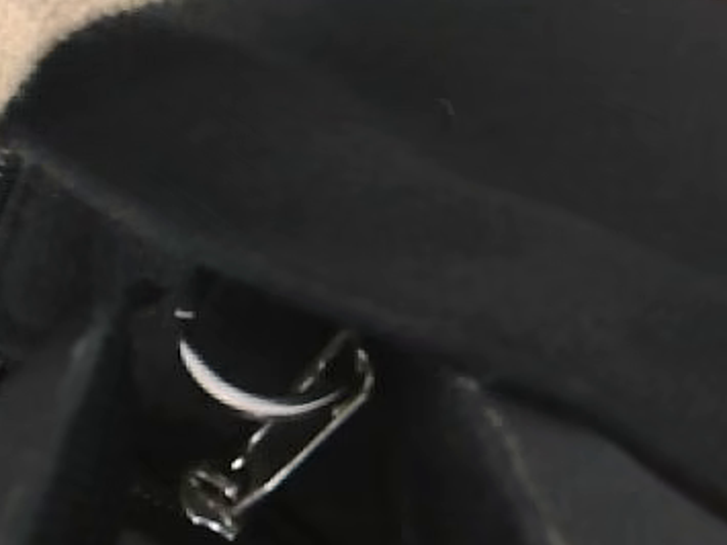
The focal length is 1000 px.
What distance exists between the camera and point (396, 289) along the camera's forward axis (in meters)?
0.10

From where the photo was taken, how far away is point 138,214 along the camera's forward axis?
0.10m

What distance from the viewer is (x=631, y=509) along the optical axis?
80mm

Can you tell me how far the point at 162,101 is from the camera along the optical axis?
115mm

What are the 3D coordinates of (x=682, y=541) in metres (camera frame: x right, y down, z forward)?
(0.022, 0.019, 0.076)

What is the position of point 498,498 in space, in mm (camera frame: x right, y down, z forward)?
(11, 18, 84)

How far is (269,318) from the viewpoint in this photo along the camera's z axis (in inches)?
4.43

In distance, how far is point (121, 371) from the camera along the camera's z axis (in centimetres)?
10.8

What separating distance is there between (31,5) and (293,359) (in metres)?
0.05

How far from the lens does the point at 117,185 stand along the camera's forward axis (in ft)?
0.35

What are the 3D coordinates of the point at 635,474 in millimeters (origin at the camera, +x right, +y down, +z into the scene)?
(22, 16, 86)

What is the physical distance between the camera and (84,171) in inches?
4.20

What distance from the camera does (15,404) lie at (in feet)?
0.29
